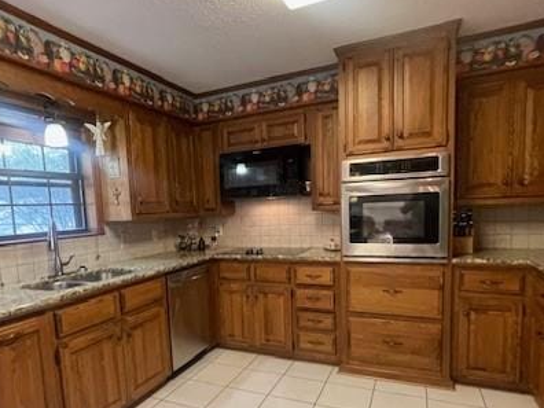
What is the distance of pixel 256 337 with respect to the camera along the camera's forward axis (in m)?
3.15

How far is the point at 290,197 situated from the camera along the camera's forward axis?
12.0 ft

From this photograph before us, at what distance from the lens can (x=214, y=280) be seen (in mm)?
3276

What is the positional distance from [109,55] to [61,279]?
1663 mm

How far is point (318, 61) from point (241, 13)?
994 mm

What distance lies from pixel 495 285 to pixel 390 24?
6.06ft

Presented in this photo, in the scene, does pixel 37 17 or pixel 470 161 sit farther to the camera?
pixel 470 161

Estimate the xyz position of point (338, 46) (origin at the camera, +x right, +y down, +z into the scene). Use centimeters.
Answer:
(46, -112, 286)

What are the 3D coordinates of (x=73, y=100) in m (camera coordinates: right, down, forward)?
(-1.34, -0.68, 2.44)

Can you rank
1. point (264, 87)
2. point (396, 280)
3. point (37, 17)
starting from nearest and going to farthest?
point (37, 17) < point (396, 280) < point (264, 87)

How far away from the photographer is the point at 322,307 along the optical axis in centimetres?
296

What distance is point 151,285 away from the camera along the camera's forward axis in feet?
8.17

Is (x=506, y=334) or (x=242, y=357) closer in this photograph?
(x=506, y=334)

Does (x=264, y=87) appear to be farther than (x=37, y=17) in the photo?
Yes

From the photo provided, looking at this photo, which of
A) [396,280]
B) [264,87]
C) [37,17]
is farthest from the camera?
[264,87]

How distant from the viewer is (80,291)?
1887 mm

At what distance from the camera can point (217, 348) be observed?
3.29 meters

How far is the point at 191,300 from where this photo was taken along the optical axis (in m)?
2.95

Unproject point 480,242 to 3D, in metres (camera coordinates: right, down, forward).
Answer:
(1.66, 0.34, 3.09)

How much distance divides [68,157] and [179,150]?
100 centimetres

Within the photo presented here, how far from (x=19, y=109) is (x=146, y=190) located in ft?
3.36

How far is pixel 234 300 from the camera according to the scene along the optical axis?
322cm

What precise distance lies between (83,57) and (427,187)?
2.53m
